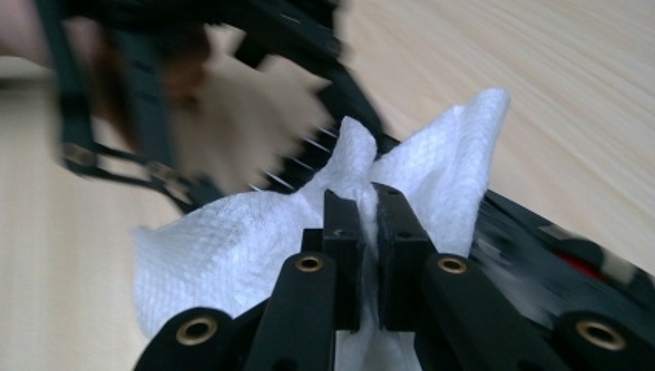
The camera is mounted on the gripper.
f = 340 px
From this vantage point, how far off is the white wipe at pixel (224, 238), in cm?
Roughly 9.6 cm.
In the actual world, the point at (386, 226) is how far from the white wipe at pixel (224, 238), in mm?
Straight line: 47 mm.
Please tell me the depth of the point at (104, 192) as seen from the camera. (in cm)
It's 17.0 cm away.
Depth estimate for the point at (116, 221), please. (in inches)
The camera is 6.3 in from the point at (116, 221).
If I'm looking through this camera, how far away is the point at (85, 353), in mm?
Around 127 mm.
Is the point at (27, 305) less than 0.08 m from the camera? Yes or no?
No.
